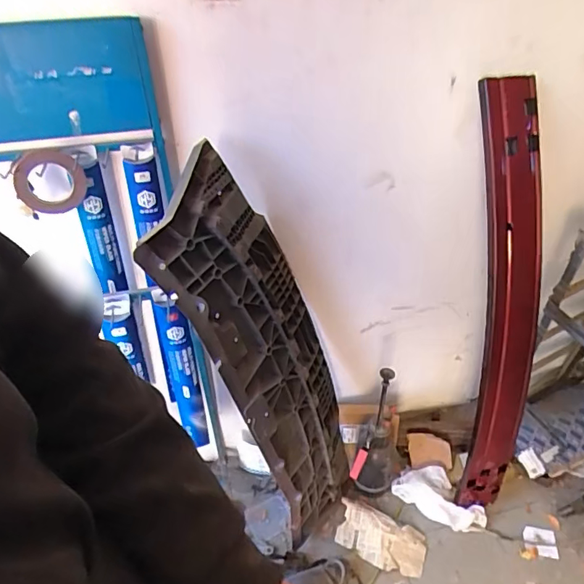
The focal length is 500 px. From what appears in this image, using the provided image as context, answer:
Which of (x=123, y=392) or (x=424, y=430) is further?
(x=424, y=430)

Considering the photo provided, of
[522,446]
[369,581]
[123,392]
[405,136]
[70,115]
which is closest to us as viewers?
[123,392]

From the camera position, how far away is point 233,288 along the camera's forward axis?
104.6cm

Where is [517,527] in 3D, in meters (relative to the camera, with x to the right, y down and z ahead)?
(0.669, 0.700, 1.472)

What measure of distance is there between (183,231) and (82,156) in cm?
25.0

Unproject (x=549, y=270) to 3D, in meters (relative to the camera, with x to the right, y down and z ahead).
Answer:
(0.838, -0.069, 1.610)

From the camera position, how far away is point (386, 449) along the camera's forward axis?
1.45m

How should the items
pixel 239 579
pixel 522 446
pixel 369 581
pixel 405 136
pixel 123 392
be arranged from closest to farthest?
pixel 239 579 → pixel 123 392 → pixel 405 136 → pixel 369 581 → pixel 522 446

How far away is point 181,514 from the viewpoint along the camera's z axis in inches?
14.61

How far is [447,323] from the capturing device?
5.136 feet

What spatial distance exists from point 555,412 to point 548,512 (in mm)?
360

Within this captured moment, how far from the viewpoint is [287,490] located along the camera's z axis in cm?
132.4

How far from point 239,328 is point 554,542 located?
1143 mm

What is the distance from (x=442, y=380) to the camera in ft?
5.61

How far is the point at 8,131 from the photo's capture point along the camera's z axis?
0.89m

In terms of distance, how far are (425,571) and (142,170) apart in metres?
1.29

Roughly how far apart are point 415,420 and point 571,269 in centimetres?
73.4

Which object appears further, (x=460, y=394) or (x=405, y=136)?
(x=460, y=394)

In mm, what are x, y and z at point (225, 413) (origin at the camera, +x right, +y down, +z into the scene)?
(-201, 369, 1500)

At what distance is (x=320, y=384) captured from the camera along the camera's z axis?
4.601ft

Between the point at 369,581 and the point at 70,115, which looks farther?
the point at 369,581

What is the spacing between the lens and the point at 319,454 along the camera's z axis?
1404 mm

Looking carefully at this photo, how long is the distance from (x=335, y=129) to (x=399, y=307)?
55.3cm
